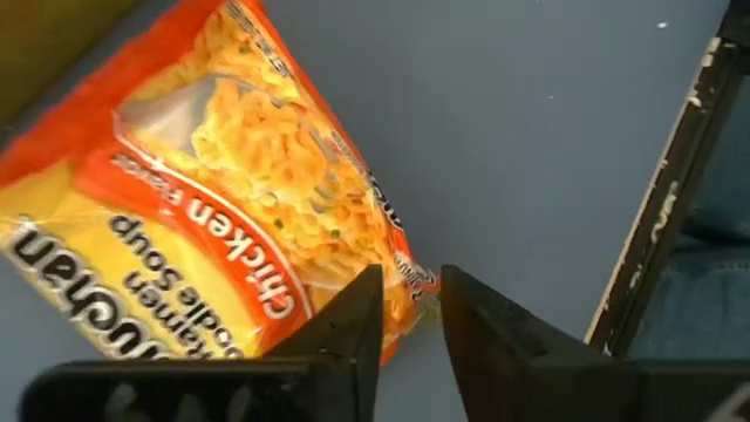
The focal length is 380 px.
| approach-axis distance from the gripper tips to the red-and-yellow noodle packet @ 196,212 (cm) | 1.0 |
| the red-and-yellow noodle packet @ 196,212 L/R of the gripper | left |
